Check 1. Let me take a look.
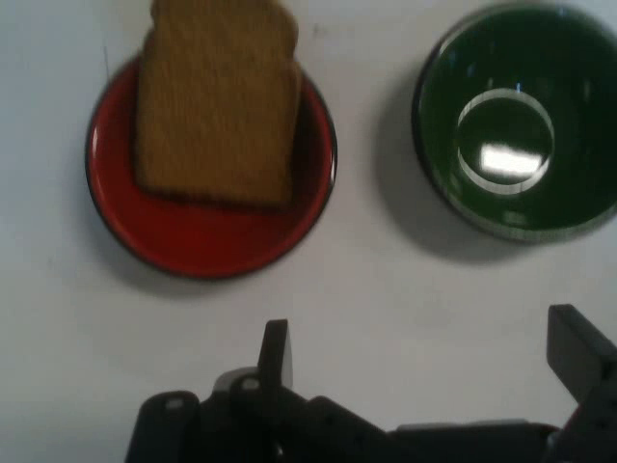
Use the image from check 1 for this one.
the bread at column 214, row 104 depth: 0.377 m
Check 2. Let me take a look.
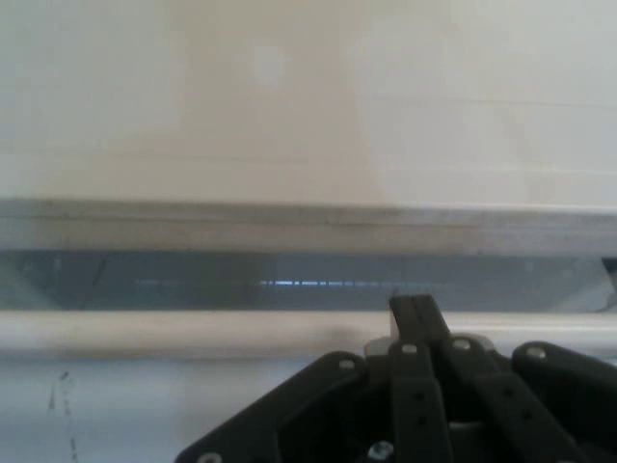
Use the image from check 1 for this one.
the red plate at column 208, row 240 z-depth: 0.394 m
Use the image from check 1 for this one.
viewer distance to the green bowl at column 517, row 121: 0.416 m
